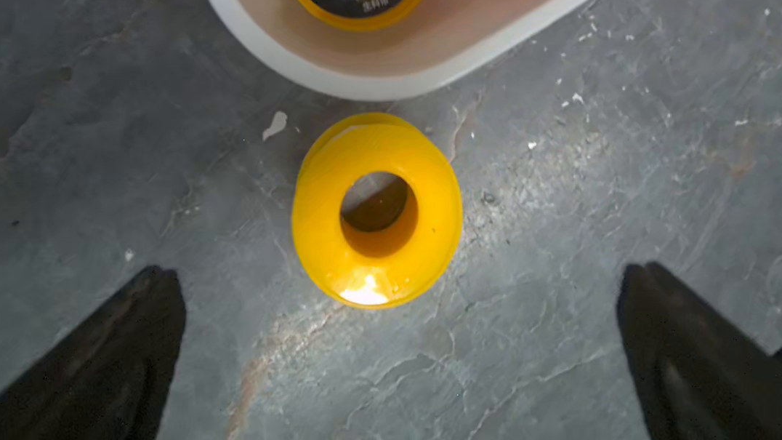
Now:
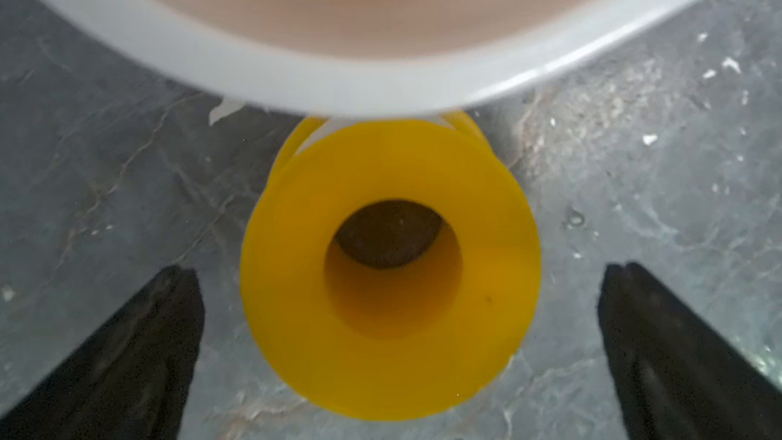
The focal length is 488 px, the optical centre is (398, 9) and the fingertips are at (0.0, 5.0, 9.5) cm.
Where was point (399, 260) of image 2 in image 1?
[380, 226]
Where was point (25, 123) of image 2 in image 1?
[148, 141]
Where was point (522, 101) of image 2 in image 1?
[453, 122]
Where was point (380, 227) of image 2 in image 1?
[369, 205]
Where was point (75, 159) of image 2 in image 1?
[178, 164]
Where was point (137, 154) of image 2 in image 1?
[217, 160]
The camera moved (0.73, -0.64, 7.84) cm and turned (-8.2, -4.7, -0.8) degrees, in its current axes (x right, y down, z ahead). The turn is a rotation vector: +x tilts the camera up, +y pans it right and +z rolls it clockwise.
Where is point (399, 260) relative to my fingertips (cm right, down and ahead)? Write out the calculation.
Match in image 1: (380, 226)
Lens distortion: small
Without the rotation = (380, 226) rotated by (8.2, 4.7, 0.8) degrees = (418, 147)
Shift in y = 147 - 260 = -113 px
Pixels from centre = 147 - 9 = 138 px
Depth = (focal length · move down - pixels from centre · move ahead) / shift = (488 · (-0.64) - 138 · 7.84) / (-113) = (-312.32 - 1081.92) / (-113) = -1394.24 / (-113) = 12.3 cm
Right of the camera ≈ 0.0 cm
Down from the camera ≈ 5.9 cm
Offset = (right, down, depth) - fingertips = (0.0, 5.9, 12.3) - (0.0, 5.0, 9.5) = (0.0, 0.9, 2.8) cm
Would the fingertips close on that exact spot? no
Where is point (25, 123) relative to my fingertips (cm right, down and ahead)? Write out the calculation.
Match in image 1: (148, 141)
Lens distortion: small
Without the rotation = (148, 141) rotated by (8.2, 4.7, 0.8) degrees = (201, 62)
Shift in x = 201 - 25 = 176 px
Pixels from centre = 201 - 398 = -197 px
Depth = (focal length · move right - pixels from centre · move ahead) / shift = (488 · 0.73 - (-197) · 7.84) / 176 = (356.24 - (-1544.48)) / 176 = 1900.72 / 176 = 10.8 cm
Right of the camera = (x - centre x) · depth / focal length = (25 - 398) · 10.8 / 488 = -8.3 cm
Down from the camera = (y - centre y) · depth / focal length = (123 - 9) · 10.8 / 488 = 2.5 cm
Offset = (right, down, depth) - fingertips = (-8.3, 2.5, 10.8) - (0.0, 5.0, 9.5) = (-8.3, -2.5, 1.3) cm
Would the fingertips close on that exact spot? no
